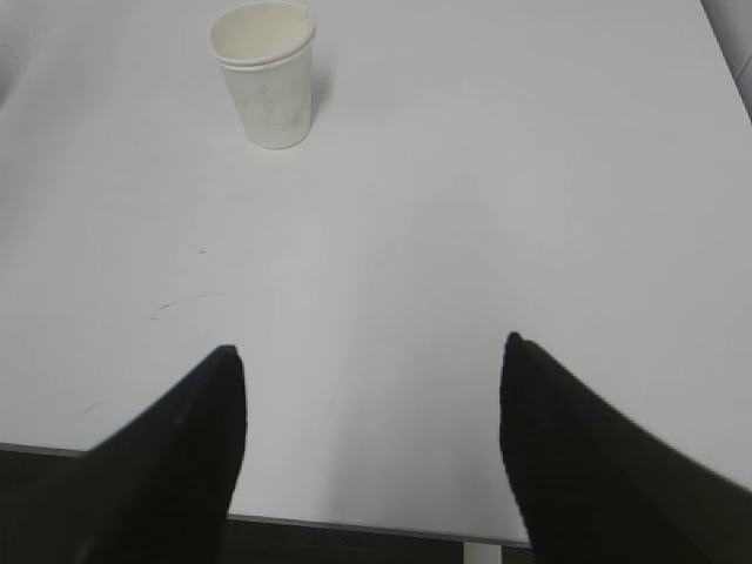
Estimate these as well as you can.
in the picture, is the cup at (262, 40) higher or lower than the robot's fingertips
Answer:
The cup at (262, 40) is higher in the picture.
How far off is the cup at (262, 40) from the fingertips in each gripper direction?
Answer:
Move 3.0 inches to the left, 1.7 inches up and 14.4 inches forward.
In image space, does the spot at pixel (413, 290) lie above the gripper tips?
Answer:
Yes.
